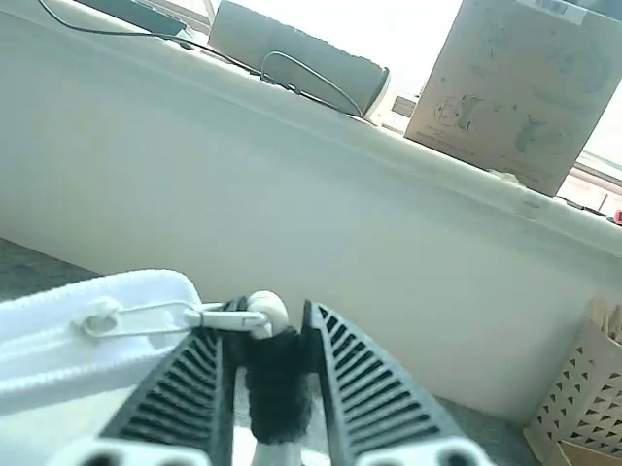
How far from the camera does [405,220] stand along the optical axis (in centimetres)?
47.8

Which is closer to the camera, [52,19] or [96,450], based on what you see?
[96,450]

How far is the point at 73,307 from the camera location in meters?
0.116

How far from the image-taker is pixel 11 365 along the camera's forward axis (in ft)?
0.355

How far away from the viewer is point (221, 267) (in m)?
0.490

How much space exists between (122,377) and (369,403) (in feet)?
0.230

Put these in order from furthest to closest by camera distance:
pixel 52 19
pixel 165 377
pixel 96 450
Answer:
1. pixel 52 19
2. pixel 165 377
3. pixel 96 450

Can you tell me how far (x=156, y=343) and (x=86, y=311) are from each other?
20mm

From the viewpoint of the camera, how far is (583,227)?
17.41 inches

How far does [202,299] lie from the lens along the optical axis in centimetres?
50.1

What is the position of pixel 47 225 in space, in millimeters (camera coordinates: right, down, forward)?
(-287, -8, 460)

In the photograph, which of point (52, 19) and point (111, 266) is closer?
point (52, 19)

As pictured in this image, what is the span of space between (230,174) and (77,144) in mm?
150

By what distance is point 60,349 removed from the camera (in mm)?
113

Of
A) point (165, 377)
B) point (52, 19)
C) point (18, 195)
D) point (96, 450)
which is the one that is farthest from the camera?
point (18, 195)

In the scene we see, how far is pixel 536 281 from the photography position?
48.5cm

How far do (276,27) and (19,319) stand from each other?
40.5 cm

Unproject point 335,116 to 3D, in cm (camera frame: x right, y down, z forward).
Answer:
(1.4, -11.5, 42.7)

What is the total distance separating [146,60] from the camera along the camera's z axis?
40.2 cm

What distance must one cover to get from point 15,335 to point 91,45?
0.370 m

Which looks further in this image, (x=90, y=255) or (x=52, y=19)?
(x=90, y=255)

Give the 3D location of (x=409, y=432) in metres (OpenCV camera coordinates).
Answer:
(0.016, 0.037, 0.081)

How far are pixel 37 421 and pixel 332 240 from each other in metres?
0.305
